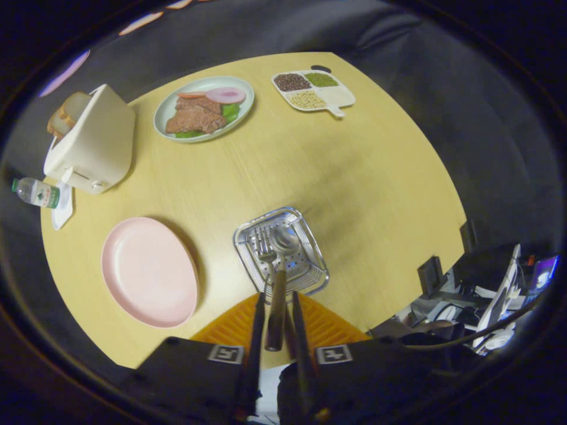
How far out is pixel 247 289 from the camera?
0.937ft

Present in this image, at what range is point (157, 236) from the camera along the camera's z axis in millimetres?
274

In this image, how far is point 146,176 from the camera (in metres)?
0.298

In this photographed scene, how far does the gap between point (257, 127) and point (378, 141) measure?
25.1cm

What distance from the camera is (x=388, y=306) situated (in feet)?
0.932

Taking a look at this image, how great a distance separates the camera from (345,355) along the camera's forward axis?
0.054 metres

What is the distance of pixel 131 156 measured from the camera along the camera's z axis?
28.2 centimetres

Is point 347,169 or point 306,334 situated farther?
point 347,169

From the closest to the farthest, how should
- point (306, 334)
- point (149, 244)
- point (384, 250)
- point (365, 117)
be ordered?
point (306, 334) < point (149, 244) < point (384, 250) < point (365, 117)

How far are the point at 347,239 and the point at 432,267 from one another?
0.202m

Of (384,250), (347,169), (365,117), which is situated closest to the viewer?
(384,250)

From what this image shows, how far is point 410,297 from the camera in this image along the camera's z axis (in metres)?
0.287

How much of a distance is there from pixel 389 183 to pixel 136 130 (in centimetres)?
56.8

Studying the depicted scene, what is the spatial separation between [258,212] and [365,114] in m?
0.348

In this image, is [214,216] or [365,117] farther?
[365,117]

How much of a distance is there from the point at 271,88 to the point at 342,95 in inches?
6.35

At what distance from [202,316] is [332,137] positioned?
450 millimetres

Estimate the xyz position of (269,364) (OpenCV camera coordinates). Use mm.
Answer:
(-27, 325, 251)

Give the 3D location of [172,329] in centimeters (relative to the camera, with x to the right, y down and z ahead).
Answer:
(-21.1, 24.9, 25.5)

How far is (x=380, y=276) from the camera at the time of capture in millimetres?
296

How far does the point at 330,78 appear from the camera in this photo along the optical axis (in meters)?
0.355

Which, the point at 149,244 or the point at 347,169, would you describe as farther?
the point at 347,169

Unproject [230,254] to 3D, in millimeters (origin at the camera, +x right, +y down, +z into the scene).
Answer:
(-86, 76, 295)
